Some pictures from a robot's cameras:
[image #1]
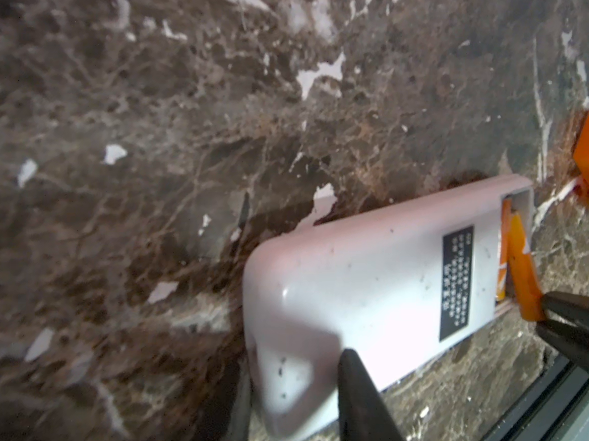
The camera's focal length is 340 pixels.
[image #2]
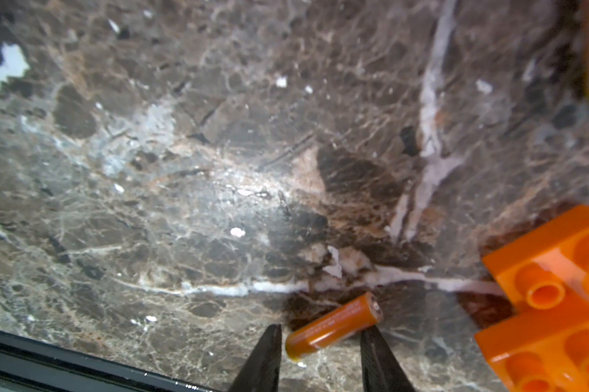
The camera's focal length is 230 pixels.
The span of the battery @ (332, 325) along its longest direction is 43 millimeters.
